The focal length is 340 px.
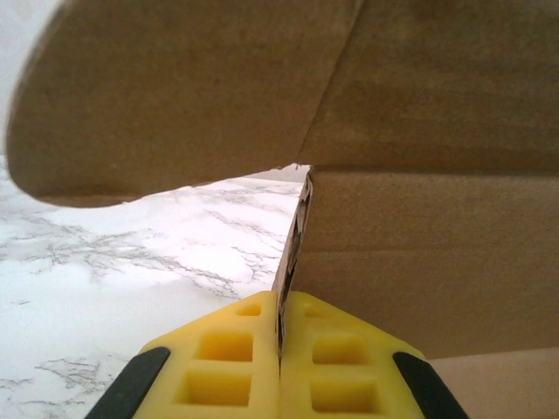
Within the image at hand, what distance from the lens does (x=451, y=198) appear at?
8.7cm

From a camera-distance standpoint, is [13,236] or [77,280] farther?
[13,236]

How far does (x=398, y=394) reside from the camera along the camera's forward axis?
2.08 inches

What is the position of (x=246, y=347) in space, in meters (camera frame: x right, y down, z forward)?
(-0.007, 0.029, 0.072)

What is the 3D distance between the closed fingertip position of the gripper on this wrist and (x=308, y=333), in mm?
25

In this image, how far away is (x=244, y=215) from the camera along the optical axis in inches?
16.43

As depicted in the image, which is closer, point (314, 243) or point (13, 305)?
point (314, 243)

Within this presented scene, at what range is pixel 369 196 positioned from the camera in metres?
0.08

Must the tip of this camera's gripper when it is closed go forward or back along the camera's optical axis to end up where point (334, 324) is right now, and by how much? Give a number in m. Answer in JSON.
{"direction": "back", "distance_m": 0.021}

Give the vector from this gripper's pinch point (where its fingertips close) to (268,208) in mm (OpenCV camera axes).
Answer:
(-14, -29, 345)

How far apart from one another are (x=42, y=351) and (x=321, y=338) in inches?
9.36

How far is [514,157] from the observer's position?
0.08 metres

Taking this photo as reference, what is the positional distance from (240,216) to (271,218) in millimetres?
37

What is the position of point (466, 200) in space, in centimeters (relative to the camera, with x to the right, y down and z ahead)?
(4.9, -0.2, 8.9)

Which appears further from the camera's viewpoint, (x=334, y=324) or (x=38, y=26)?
(x=38, y=26)

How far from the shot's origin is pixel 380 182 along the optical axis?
0.257ft

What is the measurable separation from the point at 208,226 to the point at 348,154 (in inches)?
12.99

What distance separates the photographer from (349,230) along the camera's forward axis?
3.44 inches

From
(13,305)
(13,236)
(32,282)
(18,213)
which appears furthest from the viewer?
(18,213)

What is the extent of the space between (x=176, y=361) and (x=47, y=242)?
335mm

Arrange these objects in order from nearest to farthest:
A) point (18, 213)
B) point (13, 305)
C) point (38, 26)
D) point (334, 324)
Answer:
point (334, 324) → point (13, 305) → point (18, 213) → point (38, 26)

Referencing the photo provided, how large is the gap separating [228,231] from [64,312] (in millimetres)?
172

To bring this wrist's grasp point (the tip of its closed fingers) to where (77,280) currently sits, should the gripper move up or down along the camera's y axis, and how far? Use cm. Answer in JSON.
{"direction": "down", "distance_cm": 3.2}

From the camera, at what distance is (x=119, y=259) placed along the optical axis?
31.7 cm

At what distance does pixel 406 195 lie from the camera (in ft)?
0.27

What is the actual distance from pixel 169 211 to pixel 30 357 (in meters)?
0.21

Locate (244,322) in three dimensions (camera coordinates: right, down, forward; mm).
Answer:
(-7, 25, 75)
